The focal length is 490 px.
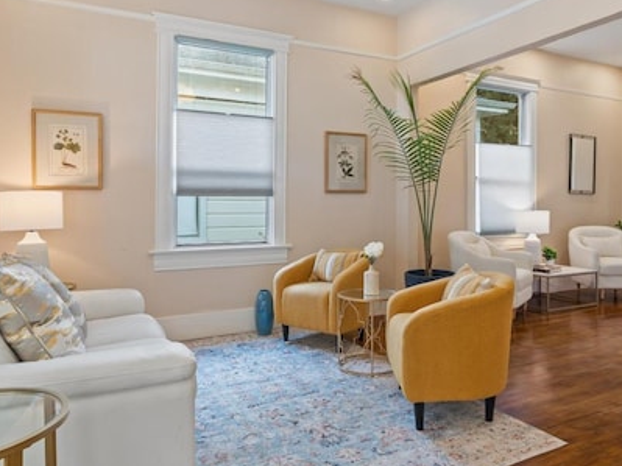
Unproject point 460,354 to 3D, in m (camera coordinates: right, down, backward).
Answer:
(0.78, 0.62, -2.52)

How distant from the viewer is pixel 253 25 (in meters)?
4.50

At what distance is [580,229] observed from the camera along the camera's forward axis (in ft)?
19.4

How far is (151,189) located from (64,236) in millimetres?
727

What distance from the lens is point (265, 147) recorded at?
4640mm

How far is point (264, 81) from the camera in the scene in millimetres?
4712

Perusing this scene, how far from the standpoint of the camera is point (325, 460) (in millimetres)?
2358

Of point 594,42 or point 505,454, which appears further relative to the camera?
point 594,42

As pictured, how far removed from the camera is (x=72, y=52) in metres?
3.97

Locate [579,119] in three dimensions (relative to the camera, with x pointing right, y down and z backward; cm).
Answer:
(356, -151, -611)

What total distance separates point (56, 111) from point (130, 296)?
63.0 inches

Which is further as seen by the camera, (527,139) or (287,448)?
(527,139)

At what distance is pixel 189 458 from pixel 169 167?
9.12 feet

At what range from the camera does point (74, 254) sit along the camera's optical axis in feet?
13.3

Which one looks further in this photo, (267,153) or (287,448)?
(267,153)

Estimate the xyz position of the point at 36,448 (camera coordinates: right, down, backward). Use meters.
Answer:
(-0.91, 0.72, -1.82)

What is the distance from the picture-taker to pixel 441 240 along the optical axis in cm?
524

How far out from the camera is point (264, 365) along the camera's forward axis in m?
3.71

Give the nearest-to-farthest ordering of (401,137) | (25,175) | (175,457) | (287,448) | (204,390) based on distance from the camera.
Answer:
(175,457) < (287,448) < (204,390) < (25,175) < (401,137)

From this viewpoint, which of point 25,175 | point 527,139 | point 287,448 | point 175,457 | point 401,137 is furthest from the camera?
point 527,139

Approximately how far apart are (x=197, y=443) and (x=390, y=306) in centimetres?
129

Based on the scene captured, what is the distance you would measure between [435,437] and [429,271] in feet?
6.13

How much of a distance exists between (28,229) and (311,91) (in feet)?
8.64
